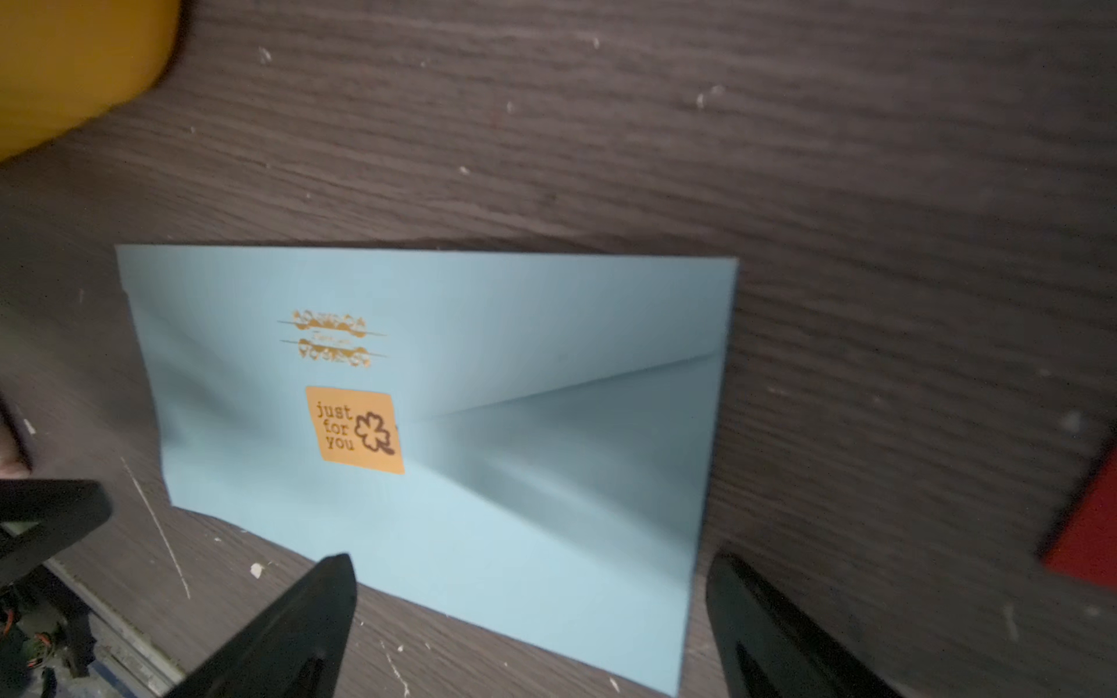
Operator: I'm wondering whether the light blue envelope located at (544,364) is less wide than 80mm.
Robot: nope
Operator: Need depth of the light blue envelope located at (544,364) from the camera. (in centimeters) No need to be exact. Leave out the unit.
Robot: 10
